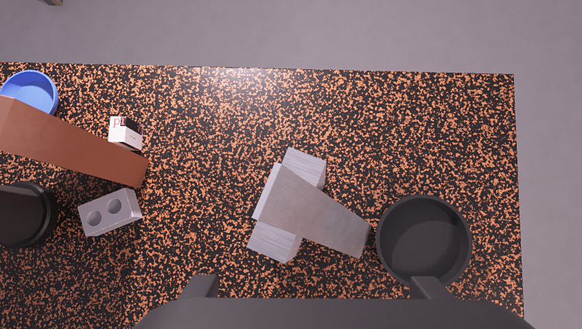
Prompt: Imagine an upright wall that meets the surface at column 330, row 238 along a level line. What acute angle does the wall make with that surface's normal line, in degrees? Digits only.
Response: 66

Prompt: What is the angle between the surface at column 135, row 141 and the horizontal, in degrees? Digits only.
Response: 90

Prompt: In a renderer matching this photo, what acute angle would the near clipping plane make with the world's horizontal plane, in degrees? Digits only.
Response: 11

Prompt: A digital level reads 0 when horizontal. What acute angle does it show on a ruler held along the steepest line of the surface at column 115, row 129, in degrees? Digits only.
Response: 0

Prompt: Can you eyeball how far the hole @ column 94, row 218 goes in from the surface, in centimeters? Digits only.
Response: 0.8

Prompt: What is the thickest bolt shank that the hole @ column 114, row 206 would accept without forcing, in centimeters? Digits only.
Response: 2.0

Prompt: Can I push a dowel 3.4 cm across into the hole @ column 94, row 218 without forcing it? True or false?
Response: false

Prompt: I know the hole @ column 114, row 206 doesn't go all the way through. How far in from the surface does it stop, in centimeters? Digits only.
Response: 0.7

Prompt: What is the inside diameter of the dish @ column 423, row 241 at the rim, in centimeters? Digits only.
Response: 10.6

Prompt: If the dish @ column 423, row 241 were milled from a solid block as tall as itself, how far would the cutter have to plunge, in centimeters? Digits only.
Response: 2.0

